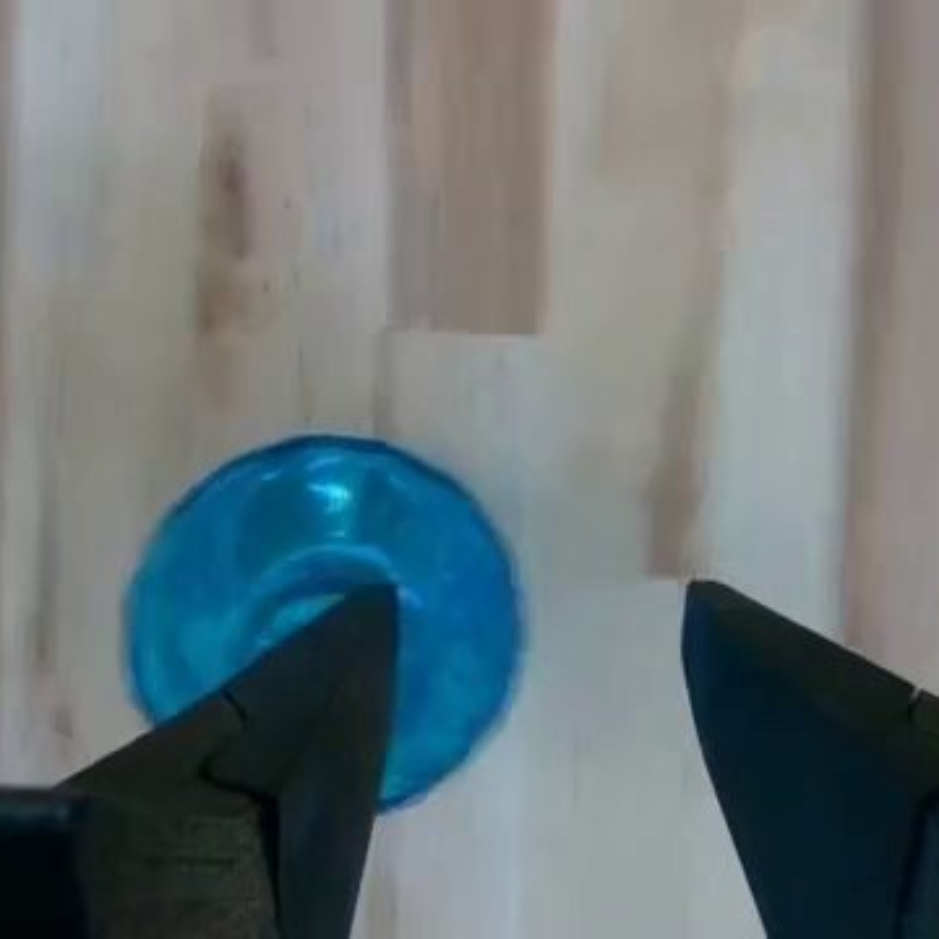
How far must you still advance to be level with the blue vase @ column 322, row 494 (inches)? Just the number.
3.8
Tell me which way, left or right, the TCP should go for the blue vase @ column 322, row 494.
left
